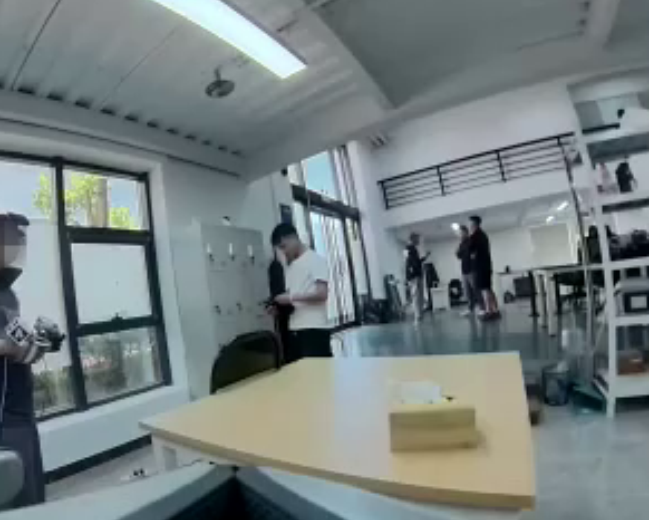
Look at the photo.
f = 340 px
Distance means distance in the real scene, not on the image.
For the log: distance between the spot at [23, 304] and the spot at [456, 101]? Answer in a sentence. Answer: I'd say 3.88 meters.
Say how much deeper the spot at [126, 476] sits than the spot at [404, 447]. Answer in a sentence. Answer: It's 1.26 meters deeper.
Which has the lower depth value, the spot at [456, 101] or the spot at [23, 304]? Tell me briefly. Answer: The spot at [23, 304], it seems.
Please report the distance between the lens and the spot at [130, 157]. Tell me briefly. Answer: Estimated at 2.58 meters.
